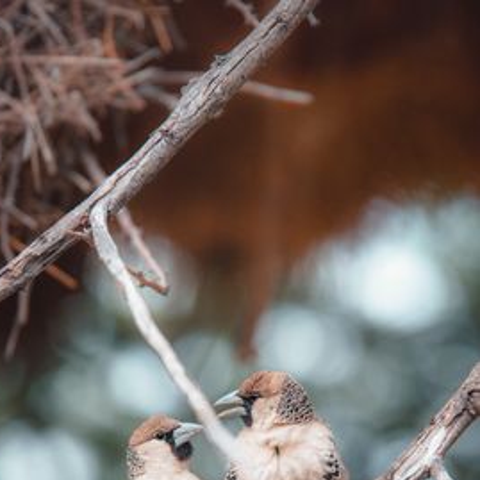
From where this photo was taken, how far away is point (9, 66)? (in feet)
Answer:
Close to 4 ft.
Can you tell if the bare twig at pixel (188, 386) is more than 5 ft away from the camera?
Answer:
Nope
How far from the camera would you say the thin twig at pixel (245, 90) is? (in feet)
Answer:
The thin twig at pixel (245, 90) sits about 4 ft away.
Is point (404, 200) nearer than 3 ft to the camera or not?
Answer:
Nope
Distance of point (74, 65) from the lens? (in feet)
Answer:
About 4 ft.
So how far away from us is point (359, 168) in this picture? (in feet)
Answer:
Looks like 4 ft.
